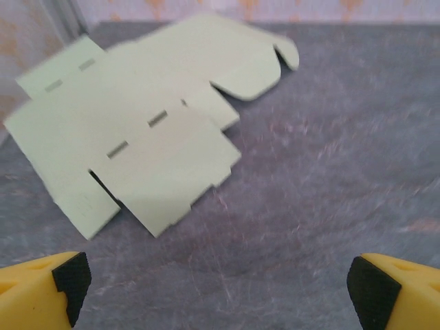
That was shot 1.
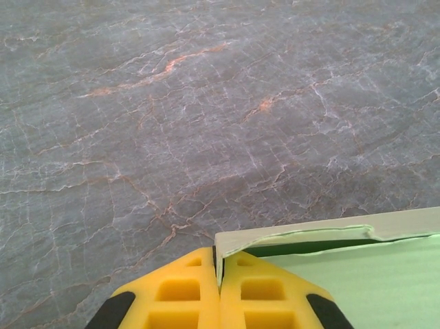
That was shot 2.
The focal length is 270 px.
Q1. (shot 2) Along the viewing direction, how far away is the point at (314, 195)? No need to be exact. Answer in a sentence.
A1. From the lens, the point at (314, 195) is about 22 centimetres away.

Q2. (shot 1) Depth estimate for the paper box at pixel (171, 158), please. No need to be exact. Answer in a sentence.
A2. The paper box at pixel (171, 158) appears at a camera distance of 22 centimetres.

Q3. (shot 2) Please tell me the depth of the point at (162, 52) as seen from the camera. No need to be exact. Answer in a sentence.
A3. The point at (162, 52) sits 31 centimetres from the camera.

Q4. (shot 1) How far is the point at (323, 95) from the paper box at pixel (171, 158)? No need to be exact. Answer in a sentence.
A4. The straight-line distance between the point at (323, 95) and the paper box at pixel (171, 158) is 18 centimetres.

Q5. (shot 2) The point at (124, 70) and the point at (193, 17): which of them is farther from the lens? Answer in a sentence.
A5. Of the point at (124, 70) and the point at (193, 17), the camera is farther from the point at (193, 17).

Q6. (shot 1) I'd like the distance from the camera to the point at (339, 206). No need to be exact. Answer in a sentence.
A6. The point at (339, 206) sits 21 centimetres from the camera.

